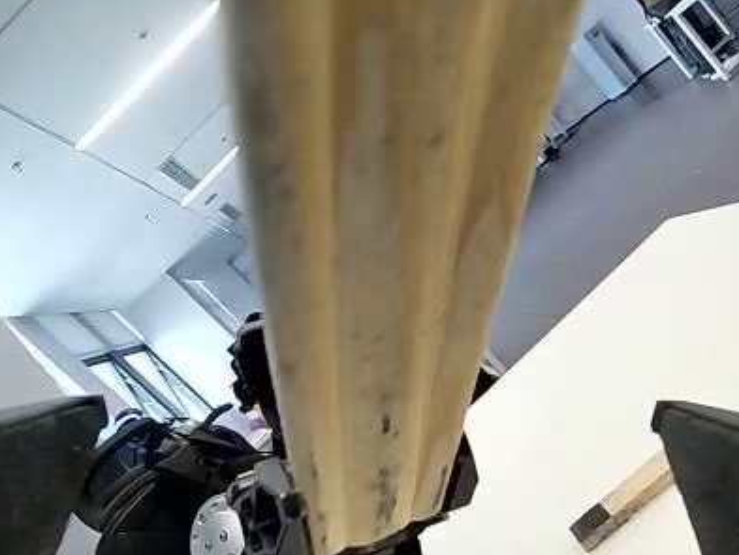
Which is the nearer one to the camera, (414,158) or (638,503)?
(414,158)

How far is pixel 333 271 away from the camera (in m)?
0.097

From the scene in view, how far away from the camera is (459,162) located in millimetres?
91

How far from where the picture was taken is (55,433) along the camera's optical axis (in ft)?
0.259

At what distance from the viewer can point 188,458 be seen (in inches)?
41.94

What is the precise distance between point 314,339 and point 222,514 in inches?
9.87

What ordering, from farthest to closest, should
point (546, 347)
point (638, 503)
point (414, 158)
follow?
point (546, 347) > point (638, 503) > point (414, 158)

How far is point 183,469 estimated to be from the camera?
1033 mm

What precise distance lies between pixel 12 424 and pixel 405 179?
2.47 inches

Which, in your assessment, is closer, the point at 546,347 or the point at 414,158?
the point at 414,158

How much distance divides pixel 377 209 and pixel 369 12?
0.086 feet

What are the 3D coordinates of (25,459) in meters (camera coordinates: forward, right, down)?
(0.072, -0.045, 0.024)

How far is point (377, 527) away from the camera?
6.47 inches

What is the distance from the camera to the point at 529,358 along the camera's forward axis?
786 millimetres

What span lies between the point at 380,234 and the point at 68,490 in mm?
61

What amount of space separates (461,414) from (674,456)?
65mm

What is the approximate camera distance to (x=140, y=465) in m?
1.063

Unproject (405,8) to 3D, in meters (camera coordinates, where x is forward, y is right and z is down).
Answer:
(0.085, 0.005, -0.036)

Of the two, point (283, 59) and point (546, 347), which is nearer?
point (283, 59)

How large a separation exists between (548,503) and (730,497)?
42.4 cm

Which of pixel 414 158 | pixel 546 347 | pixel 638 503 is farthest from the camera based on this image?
pixel 546 347

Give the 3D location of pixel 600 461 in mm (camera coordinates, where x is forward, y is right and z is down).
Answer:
(442, 189, 149)

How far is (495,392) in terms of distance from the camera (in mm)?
782
